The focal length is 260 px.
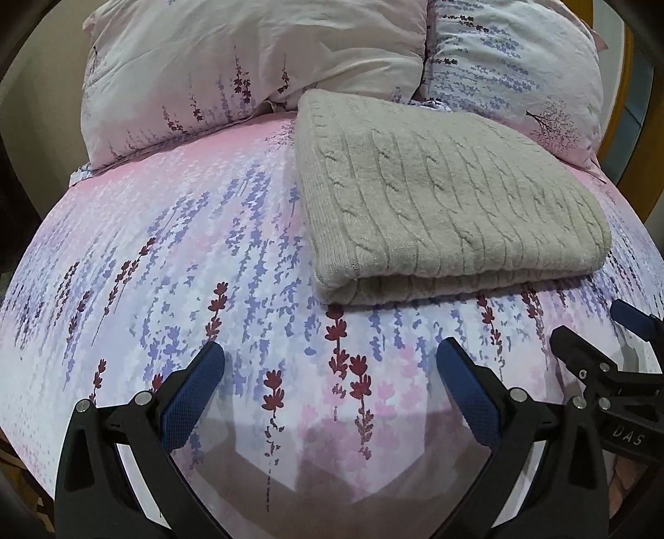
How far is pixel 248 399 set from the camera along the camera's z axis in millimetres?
97

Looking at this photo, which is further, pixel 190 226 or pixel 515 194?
pixel 190 226

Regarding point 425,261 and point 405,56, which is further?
point 405,56

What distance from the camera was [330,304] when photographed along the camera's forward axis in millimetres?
123

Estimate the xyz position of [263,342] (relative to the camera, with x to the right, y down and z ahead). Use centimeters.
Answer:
(-3.1, 3.4, 11.4)

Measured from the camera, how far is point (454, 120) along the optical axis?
0.184 meters

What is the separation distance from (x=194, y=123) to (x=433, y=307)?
33.2 cm

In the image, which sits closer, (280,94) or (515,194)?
(515,194)

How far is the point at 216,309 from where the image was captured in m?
0.126

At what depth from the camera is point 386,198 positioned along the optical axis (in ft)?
0.386

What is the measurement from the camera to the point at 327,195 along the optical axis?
0.114 m

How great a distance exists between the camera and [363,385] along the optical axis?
0.100 m

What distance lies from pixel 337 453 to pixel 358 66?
33.8cm

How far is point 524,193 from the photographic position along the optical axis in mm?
129

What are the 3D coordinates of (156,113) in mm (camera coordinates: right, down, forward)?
(-214, -192, 216)

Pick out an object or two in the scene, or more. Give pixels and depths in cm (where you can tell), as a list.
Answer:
- beige cable-knit sweater (440, 195)
- pink floral bedsheet (187, 257): 14.9 cm

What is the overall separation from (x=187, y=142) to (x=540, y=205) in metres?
0.376

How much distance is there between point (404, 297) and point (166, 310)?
0.130m
